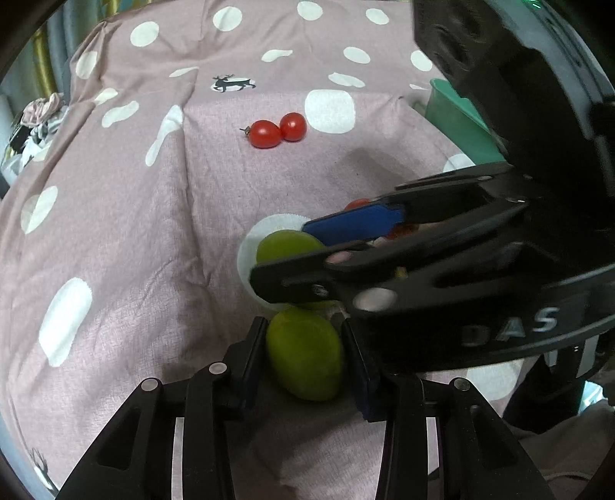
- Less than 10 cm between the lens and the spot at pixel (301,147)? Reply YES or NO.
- NO
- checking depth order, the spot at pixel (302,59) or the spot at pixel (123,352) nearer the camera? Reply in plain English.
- the spot at pixel (123,352)
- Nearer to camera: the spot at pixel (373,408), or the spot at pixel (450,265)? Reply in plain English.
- the spot at pixel (450,265)
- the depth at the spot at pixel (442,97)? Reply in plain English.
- It's 18.4 cm away.
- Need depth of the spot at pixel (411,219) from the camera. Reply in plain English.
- That's 11.4 cm.
